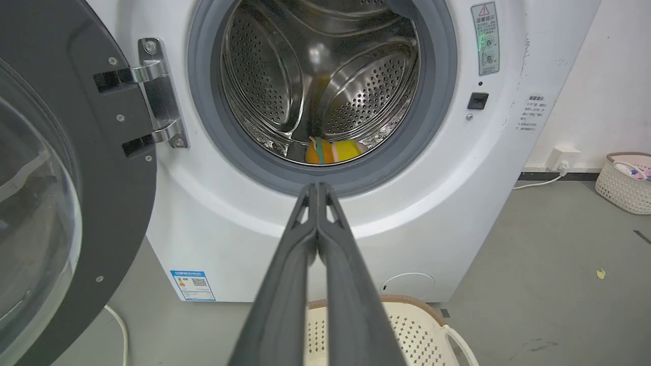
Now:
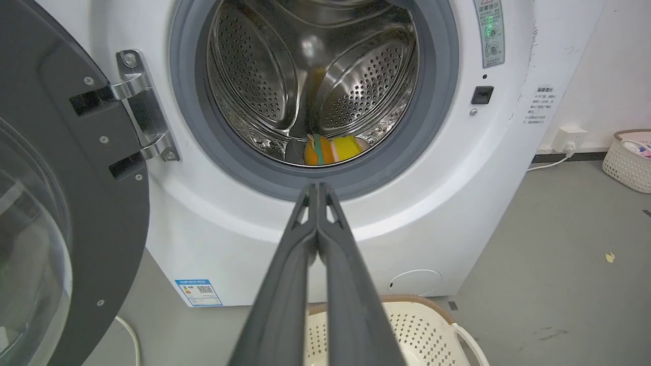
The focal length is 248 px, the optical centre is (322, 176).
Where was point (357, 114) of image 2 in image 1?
[358, 121]
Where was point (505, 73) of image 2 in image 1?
[500, 81]
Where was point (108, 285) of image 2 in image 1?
[108, 262]
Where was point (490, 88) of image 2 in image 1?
[485, 95]
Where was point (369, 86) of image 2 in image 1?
[371, 95]
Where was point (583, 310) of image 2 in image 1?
[574, 323]
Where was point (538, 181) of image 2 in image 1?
[532, 198]
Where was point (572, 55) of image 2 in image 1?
[561, 67]
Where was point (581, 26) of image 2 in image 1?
[569, 41]
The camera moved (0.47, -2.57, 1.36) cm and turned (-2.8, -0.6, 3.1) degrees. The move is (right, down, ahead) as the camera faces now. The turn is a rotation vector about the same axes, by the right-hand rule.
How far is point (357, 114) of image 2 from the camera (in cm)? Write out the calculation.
Match in image 1: (358, 121)
Lens distortion: small
Corrected for the turn = (358, 121) rotated by (2.8, 0.6, -3.1) degrees = (358, 106)
Shift in y = 106 − 114 = -8 px, too small to triangulate
Depth by eye ≈ 60.4 cm
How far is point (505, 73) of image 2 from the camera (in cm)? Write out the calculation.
Match in image 1: (500, 81)
Lens distortion: too large to triangulate
Depth by eye ≈ 28.7 cm
